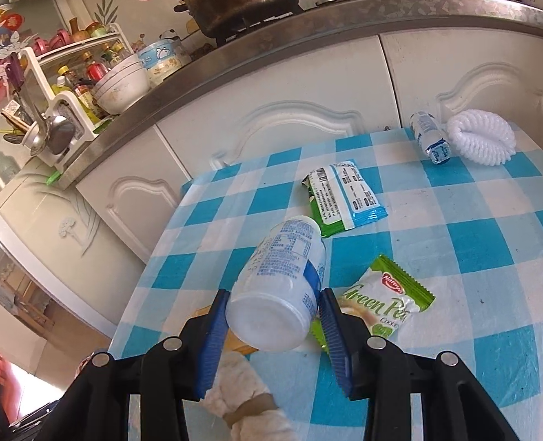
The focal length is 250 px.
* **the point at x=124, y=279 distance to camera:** 776mm
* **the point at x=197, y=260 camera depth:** 298mm
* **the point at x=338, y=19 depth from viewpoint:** 239mm
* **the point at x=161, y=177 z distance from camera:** 510mm
